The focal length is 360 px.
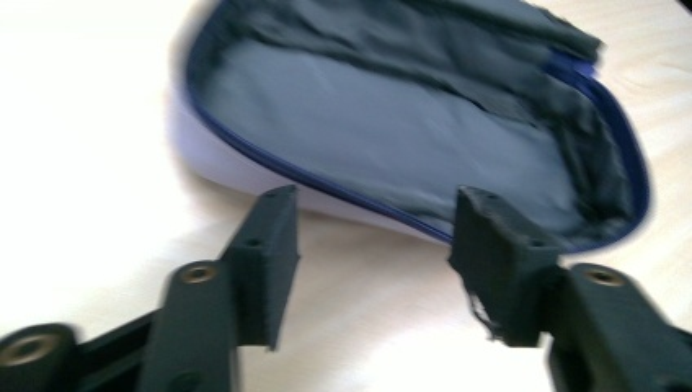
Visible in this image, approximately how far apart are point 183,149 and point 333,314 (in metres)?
0.09

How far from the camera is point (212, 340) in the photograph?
5.3cm

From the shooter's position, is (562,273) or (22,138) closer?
(562,273)

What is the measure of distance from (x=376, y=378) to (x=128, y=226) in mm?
114

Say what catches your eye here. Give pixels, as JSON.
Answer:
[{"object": "case", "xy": [392, 123]}]

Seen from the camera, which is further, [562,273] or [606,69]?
[606,69]

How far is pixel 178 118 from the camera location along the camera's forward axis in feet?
0.50

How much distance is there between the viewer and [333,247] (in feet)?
0.52

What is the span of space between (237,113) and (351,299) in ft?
0.34

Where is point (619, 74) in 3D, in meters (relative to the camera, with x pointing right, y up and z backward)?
(0.231, 0.103, -0.297)

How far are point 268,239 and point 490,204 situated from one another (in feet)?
0.18

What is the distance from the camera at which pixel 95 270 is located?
0.418ft

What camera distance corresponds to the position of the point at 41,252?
12.5cm

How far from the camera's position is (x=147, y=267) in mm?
133

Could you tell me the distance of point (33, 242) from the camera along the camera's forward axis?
126mm

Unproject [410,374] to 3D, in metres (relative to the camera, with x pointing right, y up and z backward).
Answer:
(0.026, -0.072, -0.143)

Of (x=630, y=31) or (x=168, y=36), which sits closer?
(x=168, y=36)

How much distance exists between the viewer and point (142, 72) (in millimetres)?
168
